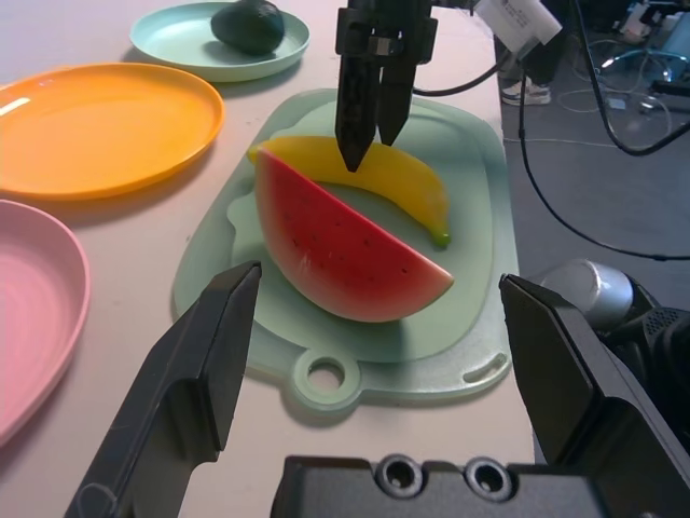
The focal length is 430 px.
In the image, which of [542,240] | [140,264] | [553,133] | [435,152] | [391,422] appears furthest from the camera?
[553,133]

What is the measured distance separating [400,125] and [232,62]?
0.24m

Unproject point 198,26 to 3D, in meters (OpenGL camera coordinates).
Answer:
(-0.182, 0.293, -0.523)

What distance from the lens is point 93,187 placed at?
11.65 inches

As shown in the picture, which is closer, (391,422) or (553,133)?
(391,422)

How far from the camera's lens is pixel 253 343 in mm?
242

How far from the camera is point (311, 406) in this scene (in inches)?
8.51

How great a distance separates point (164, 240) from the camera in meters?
0.29

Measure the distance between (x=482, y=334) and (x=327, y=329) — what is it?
9.3cm

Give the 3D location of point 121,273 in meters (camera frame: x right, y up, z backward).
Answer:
(-0.144, -0.007, -0.272)

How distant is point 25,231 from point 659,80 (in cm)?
307.7

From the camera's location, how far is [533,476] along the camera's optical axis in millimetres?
61

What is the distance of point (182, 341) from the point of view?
0.09m

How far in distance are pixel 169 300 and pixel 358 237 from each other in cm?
12.8

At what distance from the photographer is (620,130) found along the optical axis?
210.4 centimetres

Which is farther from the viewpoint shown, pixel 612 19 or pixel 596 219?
pixel 612 19

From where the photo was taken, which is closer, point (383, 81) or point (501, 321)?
point (501, 321)

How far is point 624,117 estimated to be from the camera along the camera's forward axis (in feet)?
7.18

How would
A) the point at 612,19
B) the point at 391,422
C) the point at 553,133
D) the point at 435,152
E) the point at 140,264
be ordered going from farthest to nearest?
1. the point at 612,19
2. the point at 553,133
3. the point at 435,152
4. the point at 140,264
5. the point at 391,422

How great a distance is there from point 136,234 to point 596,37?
3.42m

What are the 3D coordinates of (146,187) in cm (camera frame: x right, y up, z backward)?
(-15.5, 5.9, -33.0)

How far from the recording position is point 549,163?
189.3 centimetres

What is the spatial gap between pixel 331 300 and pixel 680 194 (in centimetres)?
208.3
